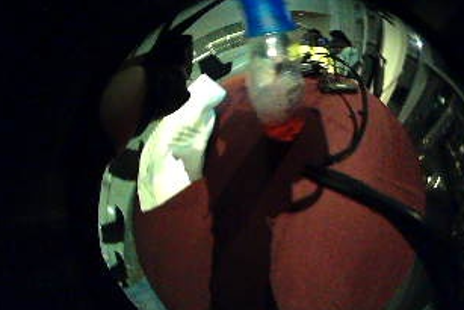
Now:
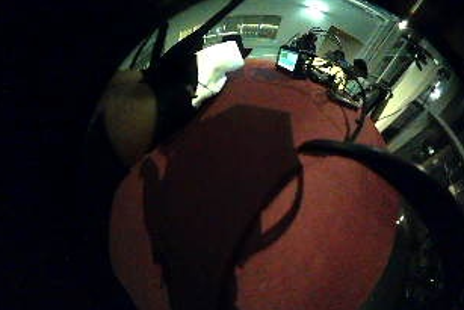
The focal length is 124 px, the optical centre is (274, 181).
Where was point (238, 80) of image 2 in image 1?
[227, 111]
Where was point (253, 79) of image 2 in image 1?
[240, 102]
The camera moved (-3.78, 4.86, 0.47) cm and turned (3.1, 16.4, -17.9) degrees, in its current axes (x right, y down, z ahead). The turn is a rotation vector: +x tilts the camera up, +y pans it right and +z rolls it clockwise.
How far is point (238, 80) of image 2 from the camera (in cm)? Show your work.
In image 1: (227, 111)
Lens distortion: too large to triangulate
Depth ≈ 22.3 cm
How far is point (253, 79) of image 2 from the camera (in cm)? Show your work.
In image 1: (240, 102)
Lens distortion: too large to triangulate
Depth ≈ 23.4 cm
